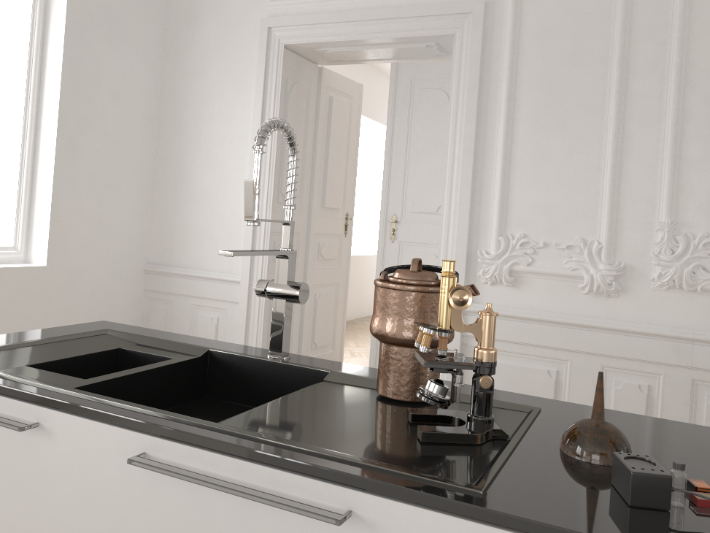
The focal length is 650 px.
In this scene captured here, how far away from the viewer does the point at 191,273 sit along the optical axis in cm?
462

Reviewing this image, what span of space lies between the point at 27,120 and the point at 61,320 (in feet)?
4.22

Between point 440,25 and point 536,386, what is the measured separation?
2196 millimetres

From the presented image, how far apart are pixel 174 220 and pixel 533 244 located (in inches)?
102

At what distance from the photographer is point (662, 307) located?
11.1 feet

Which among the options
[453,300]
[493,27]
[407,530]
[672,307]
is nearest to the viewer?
[407,530]

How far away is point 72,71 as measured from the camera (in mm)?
4031

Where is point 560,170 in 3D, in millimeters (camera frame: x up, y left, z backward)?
(537, -1148, -3581)

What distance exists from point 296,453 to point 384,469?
0.13 m

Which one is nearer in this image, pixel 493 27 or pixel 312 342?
pixel 493 27

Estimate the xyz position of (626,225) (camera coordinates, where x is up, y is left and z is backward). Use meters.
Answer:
(0.22, -1.45, -3.45)

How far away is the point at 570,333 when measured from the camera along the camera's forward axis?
357 cm

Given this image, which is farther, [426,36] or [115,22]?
[115,22]

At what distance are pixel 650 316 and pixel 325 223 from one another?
2519mm

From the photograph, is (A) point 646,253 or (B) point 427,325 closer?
(B) point 427,325

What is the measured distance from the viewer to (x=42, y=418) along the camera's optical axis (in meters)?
1.16

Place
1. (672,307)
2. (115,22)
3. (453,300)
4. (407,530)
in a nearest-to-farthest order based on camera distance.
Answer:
(407,530) < (453,300) < (672,307) < (115,22)

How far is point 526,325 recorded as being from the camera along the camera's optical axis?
144 inches

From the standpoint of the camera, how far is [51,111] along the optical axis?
400cm

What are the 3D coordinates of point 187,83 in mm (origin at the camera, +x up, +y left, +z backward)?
(1343, 1229, -4657)

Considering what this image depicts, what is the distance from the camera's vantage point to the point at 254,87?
14.5ft

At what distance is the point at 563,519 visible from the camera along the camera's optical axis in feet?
2.68

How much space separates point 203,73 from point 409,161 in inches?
64.0
